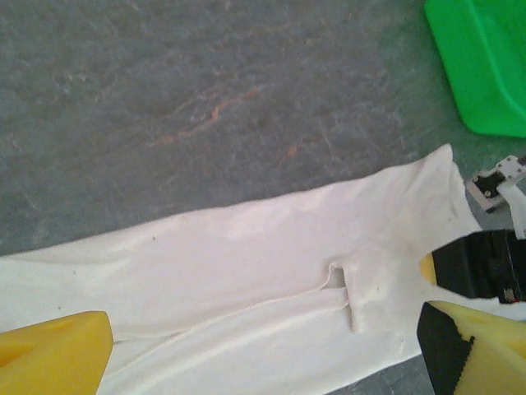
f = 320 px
**What direction, left or right, puts the gripper in line with the cloth near 225,300?**
left

**What is the depth gap between the gripper fingertips and the cloth near 225,300, along the approach direction only? Roughly is fine.**
20cm

